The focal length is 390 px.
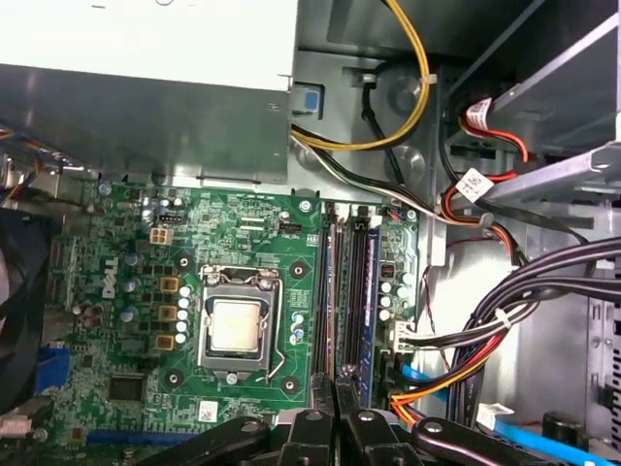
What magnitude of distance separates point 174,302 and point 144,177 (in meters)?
0.088

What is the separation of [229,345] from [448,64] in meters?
0.249

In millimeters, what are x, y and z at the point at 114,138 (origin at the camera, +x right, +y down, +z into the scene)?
(-94, -48, 184)

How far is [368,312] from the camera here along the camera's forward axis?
0.236 meters

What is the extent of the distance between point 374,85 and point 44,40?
212mm

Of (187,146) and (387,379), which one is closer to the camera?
(187,146)

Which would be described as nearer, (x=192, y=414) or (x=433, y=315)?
(x=192, y=414)

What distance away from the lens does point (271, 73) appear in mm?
118

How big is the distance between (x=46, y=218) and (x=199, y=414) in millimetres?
148

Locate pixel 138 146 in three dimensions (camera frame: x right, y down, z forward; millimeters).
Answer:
(-87, -47, 195)

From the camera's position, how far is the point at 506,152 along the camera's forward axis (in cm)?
27.7

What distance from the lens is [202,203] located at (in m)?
0.255

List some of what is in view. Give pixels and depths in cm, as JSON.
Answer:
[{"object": "power supply", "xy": [147, 58], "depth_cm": 11.6}, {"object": "processor socket", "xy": [238, 325], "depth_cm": 24.5}]

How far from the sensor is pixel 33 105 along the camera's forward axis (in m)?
0.147

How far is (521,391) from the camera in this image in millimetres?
281

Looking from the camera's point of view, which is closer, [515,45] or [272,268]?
[515,45]

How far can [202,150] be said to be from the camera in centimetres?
19.7

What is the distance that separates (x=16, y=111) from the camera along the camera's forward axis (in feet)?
0.507
